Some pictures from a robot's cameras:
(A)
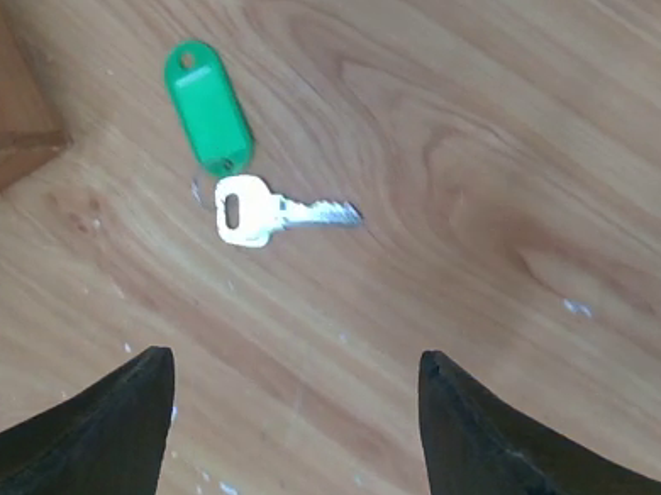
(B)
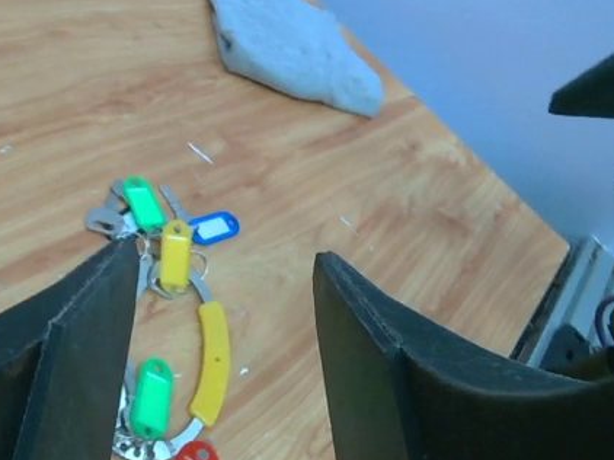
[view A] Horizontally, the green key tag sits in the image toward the left.
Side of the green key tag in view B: left.
